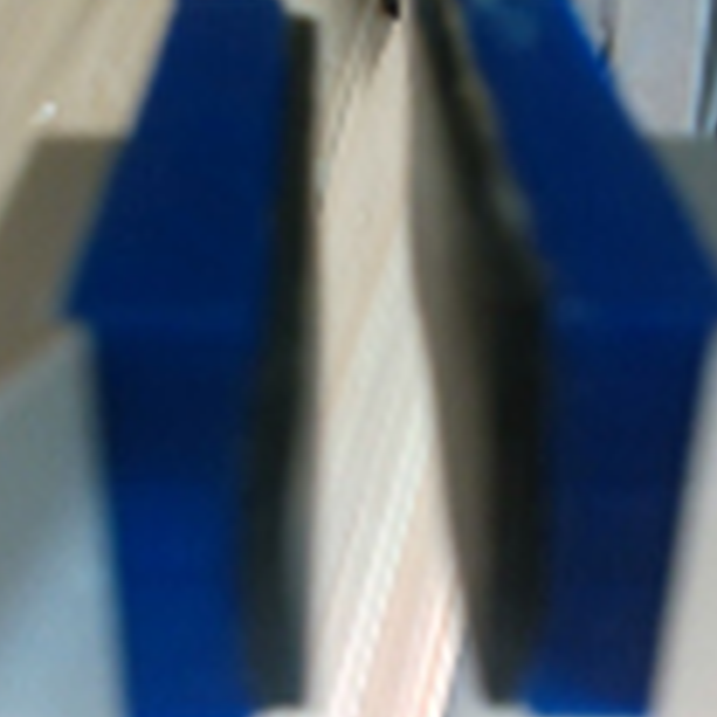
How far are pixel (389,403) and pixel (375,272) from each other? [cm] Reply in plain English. The direct distance between pixel (389,403) and pixel (375,272) works out to 5.8 cm.
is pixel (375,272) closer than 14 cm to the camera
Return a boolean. False
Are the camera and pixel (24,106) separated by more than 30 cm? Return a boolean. False
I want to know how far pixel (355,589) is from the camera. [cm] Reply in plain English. The camera sees pixel (355,589) at a depth of 36.2 cm.
